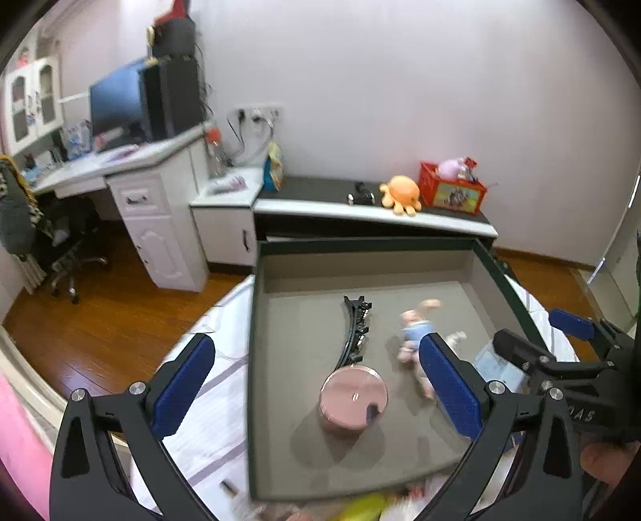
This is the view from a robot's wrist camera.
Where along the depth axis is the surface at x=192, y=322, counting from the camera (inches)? approximately 41 inches
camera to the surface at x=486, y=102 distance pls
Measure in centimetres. approximately 86 centimetres
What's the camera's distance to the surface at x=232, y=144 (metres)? approximately 1.15 metres
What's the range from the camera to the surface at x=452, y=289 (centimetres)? approximately 29 centimetres
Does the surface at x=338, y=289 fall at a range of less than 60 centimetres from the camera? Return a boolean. true
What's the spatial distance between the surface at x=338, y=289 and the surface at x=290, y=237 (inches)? approximately 33 inches
